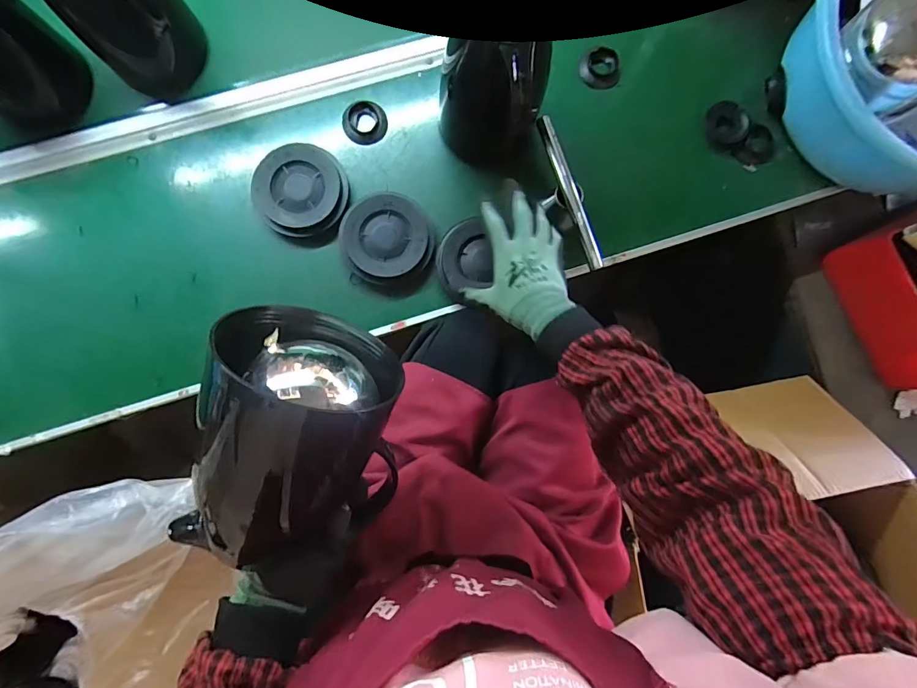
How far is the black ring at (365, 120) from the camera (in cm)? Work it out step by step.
Edge pixels: (342, 122), (388, 122)
Physical span ≈ 6.3 cm
Span in pixels = 388 - 342 = 46 px
Focal length ≈ 430 px
Depth = focal length × physical span / span in pixels = 430 × 6.3 / 46 = 58.9 cm
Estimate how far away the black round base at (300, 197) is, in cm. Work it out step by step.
Edge pixels: (250, 190), (349, 190)
Physical span ≈ 13.2 cm
Span in pixels = 349 - 250 = 99 px
Depth = focal length × physical span / span in pixels = 430 × 13.2 / 99 = 57.3 cm
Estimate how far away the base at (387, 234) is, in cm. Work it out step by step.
Edge pixels: (338, 238), (435, 238)
Physical span ≈ 12.8 cm
Span in pixels = 435 - 338 = 97 px
Depth = focal length × physical span / span in pixels = 430 × 12.8 / 97 = 56.7 cm
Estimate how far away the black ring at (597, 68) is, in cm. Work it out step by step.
Edge pixels: (600, 46), (600, 90)
Physical span ≈ 6.1 cm
Span in pixels = 90 - 46 = 44 px
Depth = focal length × physical span / span in pixels = 430 × 6.1 / 44 = 59.6 cm
